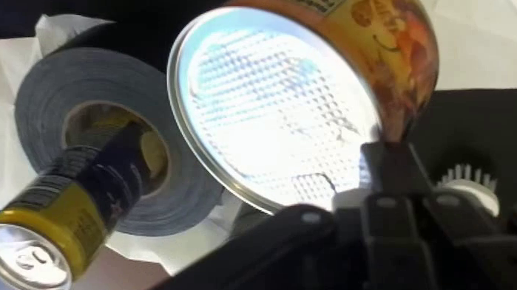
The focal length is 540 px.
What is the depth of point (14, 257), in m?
0.30
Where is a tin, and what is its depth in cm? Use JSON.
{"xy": [43, 238], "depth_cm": 28.5}
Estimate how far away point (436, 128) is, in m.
0.36
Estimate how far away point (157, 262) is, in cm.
50.6
